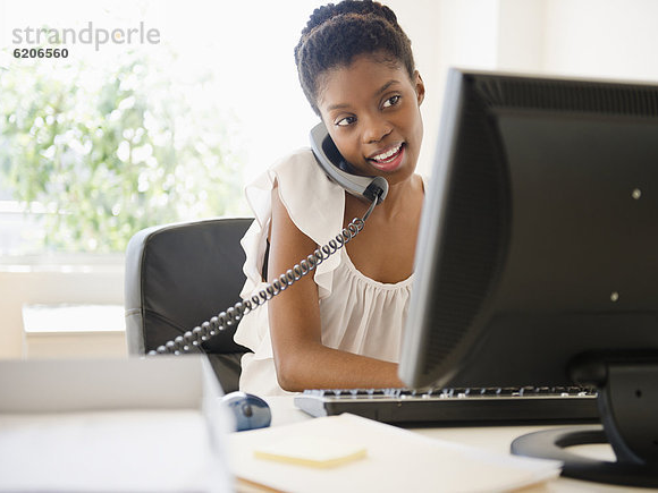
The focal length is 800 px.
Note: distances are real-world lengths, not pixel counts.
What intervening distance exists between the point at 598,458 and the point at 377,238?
2.71 ft

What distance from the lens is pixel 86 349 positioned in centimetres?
243

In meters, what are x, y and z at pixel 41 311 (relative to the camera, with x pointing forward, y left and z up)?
(2.67, 0.95, -0.21)

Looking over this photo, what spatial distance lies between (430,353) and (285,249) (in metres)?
0.76

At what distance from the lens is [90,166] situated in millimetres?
2915

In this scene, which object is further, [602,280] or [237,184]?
[237,184]

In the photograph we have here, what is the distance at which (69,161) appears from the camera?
2919 millimetres

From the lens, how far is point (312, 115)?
3.16 m

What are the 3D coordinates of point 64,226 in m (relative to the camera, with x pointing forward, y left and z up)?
(2.96, 0.98, 0.08)

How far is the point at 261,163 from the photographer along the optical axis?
3.12 m

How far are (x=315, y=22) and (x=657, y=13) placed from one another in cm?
130

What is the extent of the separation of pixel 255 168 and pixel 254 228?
1.50m

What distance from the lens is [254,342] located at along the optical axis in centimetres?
160

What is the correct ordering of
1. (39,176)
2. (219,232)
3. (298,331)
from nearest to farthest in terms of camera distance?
(298,331) → (219,232) → (39,176)

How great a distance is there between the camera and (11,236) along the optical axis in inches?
118

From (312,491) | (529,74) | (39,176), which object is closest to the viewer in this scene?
(312,491)

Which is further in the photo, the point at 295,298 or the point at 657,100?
the point at 295,298

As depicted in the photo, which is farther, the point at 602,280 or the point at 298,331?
the point at 298,331

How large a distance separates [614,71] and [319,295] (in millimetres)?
1509

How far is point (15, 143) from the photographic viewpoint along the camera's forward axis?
2.90m

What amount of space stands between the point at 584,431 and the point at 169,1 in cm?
251

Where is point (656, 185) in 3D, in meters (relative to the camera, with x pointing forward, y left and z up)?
(0.77, -0.31, 0.06)

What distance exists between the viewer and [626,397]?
0.80 meters
